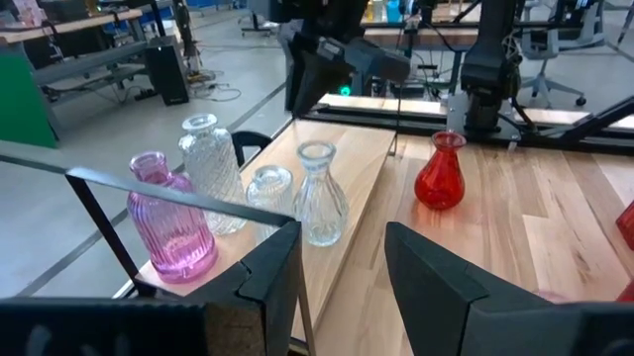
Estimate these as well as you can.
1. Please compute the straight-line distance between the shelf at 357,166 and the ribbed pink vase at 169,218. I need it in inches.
10.9 inches or so.
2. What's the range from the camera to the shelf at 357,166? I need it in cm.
Estimated at 48.4 centimetres.
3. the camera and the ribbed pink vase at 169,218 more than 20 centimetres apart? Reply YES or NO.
YES.
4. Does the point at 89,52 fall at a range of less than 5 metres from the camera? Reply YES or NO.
YES.
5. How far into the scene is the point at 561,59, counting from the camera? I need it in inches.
The camera is 145.7 inches from the point at 561,59.
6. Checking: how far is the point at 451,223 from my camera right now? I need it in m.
About 0.434 metres from the camera.
